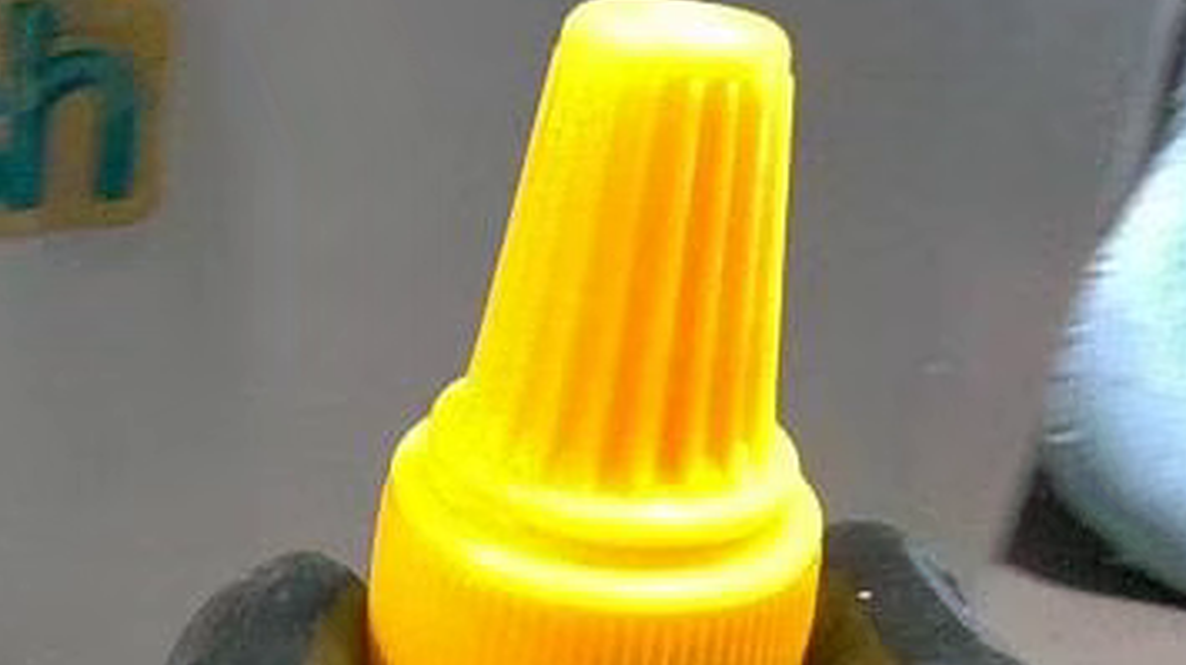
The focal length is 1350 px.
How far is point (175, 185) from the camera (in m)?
0.228
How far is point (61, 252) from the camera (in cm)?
22.8
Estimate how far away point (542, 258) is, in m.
0.072
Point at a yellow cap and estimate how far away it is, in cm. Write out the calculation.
Pixel: (599, 506)
Opposite edges: (430, 417), (797, 470)
Size in pixels = √((797 − 430)² + (470 − 417)²) = 371 px
Physical size ≈ 2.1 cm
Distance from the camera = focal length × physical size / size in pixels = 1350 × 2.1 / 371 = 7.6 cm
